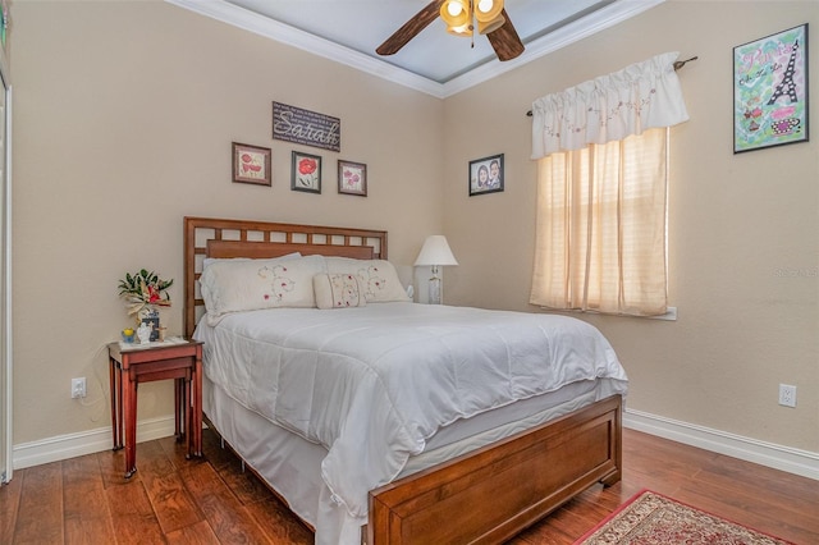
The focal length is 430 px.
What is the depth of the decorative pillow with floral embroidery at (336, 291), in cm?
287.3
